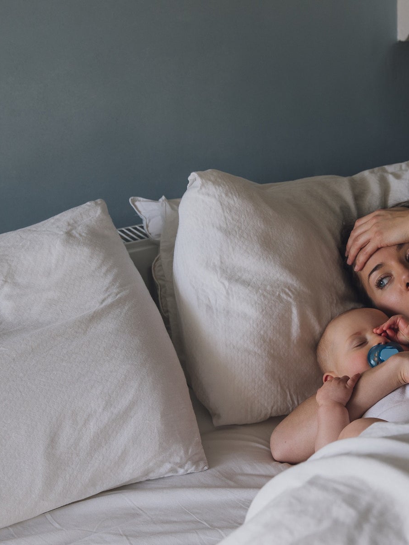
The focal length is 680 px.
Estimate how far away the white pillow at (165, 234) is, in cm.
140.8
